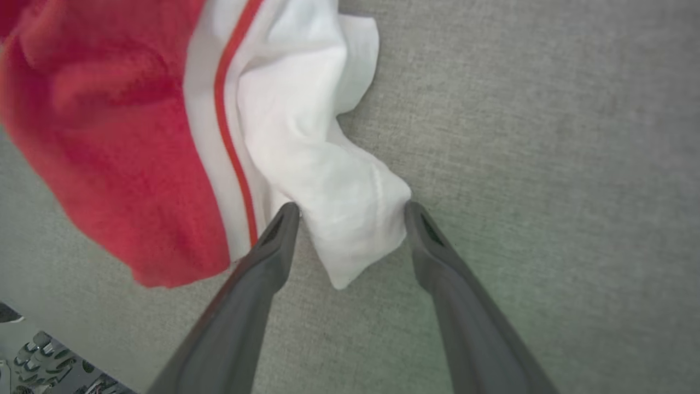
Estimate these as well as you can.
The depth at the point at column 434, row 138 is 10.5 cm.
Looking through the camera, the point at column 432, row 366 is about 10.5 cm away.
The distance from the camera to the point at column 636, row 17 comes out to 9.6 cm.
Measured from the camera, the point at column 472, row 127 is 10.3 cm away.
The camera sees the point at column 527, row 99 at a depth of 10.0 cm.
The distance from the camera to the point at column 402, row 116 comes out to 10.8 cm.
The estimated depth of the point at column 517, row 120 from the camera is 10.1 cm.
The distance of the point at column 636, row 17 from the point at column 517, row 120 is about 6.4 cm.
